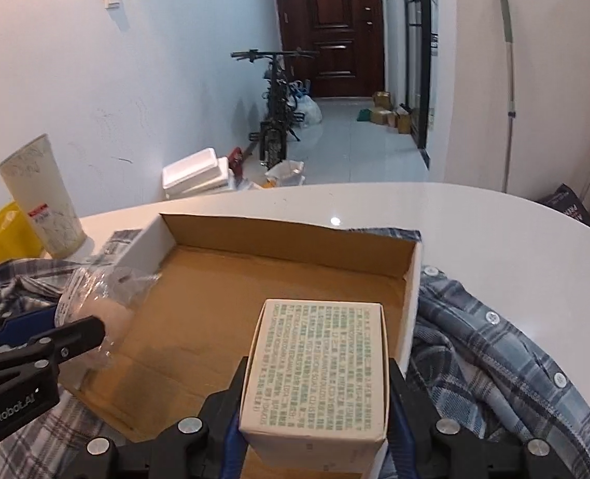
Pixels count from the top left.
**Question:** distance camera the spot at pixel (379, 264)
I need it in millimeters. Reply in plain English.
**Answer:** The depth of the spot at pixel (379, 264) is 231 millimeters.

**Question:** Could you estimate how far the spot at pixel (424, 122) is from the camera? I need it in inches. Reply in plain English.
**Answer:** The depth of the spot at pixel (424, 122) is 86.5 inches.

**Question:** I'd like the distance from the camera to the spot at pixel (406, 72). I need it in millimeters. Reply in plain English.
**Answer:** In camera coordinates, the spot at pixel (406, 72) has a depth of 2499 millimeters.

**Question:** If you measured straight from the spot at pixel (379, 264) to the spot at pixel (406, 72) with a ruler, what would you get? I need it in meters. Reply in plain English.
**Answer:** A string stretched from the spot at pixel (379, 264) to the spot at pixel (406, 72) would measure 2.904 meters.

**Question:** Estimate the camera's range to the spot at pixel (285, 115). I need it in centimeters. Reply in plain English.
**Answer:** The spot at pixel (285, 115) appears at a camera distance of 231.0 centimeters.

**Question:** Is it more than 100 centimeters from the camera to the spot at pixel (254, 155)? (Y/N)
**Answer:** Y

